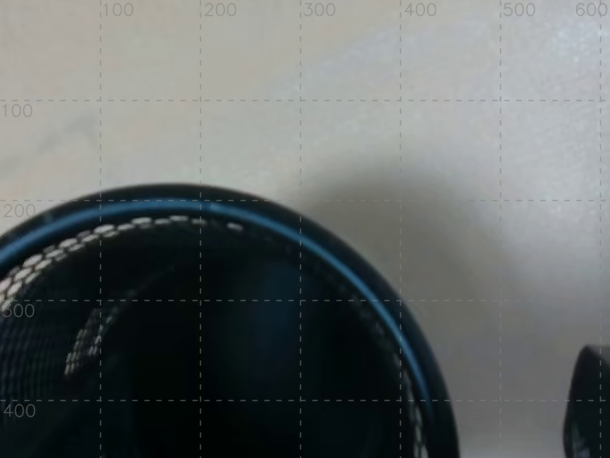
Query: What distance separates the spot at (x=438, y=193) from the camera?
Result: 19.0cm
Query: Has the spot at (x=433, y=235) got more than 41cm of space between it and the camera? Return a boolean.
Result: false
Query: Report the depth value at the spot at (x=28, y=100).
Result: 19.5cm
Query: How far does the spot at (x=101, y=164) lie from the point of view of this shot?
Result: 19.0cm
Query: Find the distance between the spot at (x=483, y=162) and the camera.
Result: 19.0cm
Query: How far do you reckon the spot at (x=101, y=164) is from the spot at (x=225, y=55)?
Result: 4.6cm
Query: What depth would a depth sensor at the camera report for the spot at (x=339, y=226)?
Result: 18.7cm
